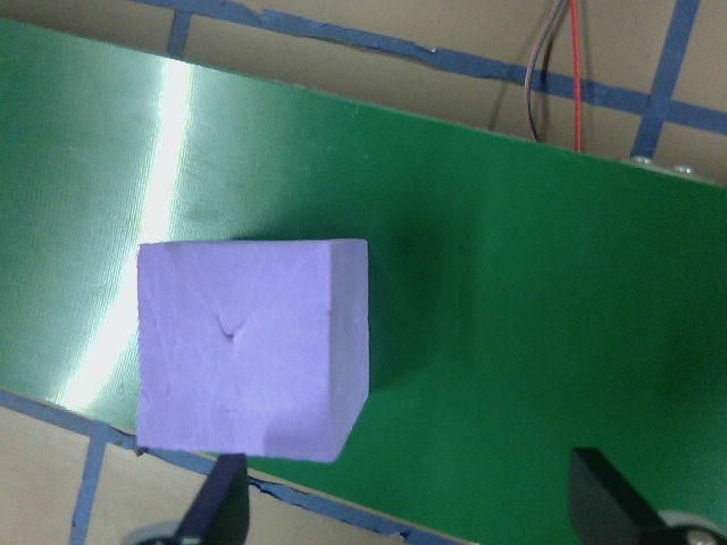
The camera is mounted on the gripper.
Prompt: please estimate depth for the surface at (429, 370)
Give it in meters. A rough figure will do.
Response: 0.20 meters.

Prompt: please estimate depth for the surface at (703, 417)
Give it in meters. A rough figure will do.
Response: 0.19 meters.

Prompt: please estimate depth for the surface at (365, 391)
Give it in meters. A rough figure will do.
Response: 0.19 meters.

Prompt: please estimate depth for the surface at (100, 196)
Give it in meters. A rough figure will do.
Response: 0.21 meters.

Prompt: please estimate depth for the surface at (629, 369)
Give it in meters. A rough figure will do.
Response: 0.19 meters.

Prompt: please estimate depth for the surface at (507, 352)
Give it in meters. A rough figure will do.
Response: 0.19 meters.

